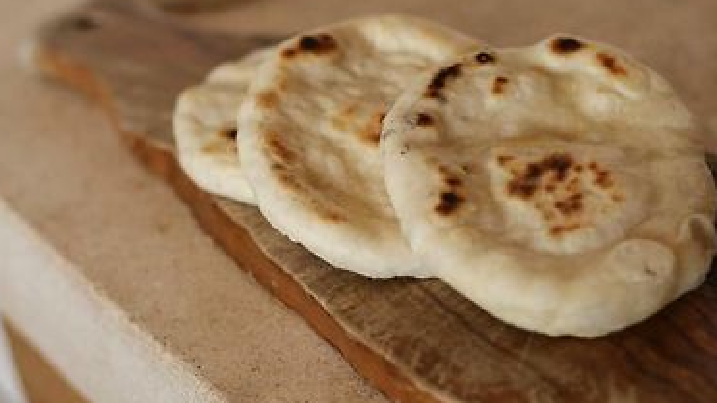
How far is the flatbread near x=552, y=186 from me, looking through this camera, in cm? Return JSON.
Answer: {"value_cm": 92.2}
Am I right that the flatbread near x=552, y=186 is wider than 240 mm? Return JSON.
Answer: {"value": false}
